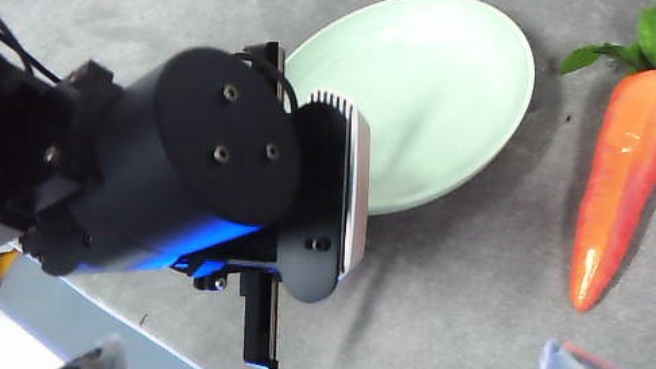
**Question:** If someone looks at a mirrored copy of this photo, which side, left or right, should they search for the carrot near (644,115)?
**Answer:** Left.

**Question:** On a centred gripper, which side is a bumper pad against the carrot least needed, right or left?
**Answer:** Left.

